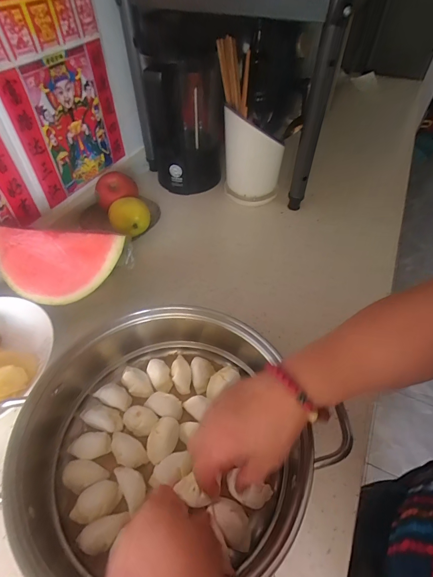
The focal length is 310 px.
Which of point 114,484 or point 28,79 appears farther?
point 28,79

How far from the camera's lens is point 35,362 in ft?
1.37

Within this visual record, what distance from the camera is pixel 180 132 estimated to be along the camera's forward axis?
58.9cm

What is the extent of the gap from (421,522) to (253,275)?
14.88 inches

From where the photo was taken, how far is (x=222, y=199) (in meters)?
0.67

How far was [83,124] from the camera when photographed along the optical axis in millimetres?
564

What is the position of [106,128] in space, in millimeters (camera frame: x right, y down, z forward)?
(-216, -315, 613)

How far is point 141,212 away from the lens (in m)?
0.57

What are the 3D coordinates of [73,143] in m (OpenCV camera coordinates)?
(-0.257, -0.260, 0.562)

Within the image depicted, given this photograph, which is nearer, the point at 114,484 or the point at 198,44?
the point at 114,484

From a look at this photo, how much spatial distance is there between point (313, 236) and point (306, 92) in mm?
419

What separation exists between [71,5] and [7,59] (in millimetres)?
143

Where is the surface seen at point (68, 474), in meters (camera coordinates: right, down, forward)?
(-0.154, 0.193, 0.325)

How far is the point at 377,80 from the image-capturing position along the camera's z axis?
1.37 meters

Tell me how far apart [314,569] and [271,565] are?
81 millimetres

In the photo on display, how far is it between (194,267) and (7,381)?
12.35 inches

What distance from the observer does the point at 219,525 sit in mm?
299

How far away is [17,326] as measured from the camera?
442 mm

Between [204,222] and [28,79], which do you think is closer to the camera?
[28,79]

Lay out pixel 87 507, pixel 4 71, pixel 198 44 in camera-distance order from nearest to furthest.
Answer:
1. pixel 87 507
2. pixel 4 71
3. pixel 198 44

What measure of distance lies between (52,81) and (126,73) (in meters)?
0.18

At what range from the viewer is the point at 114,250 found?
1.417 ft

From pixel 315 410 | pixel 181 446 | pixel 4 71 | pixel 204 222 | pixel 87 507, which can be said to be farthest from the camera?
pixel 204 222
